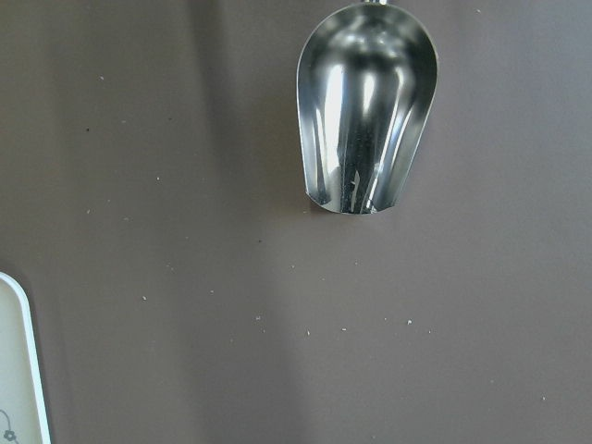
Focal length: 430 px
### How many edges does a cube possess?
Twelve edges

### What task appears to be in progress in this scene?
The task appears to involve using or picking up a metal scoop on a table.

### Nearer to camera: the metal scoop near (365, 106), or point (87, 325)?
the metal scoop near (365, 106)

### Along the viewing direction, how far away is point (123, 253), in centimetres?
35.2 cm

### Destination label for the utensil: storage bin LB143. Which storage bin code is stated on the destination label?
The stated storage bin code is LB143.

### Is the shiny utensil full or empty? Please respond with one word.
Empty

### Check: point (239, 157) nearer than 20 cm to camera?
nope

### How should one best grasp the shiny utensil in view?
Hold it firmly by the handle.

### Find the distance between point (115, 71) and the camera. [centimetres]
34.5 cm

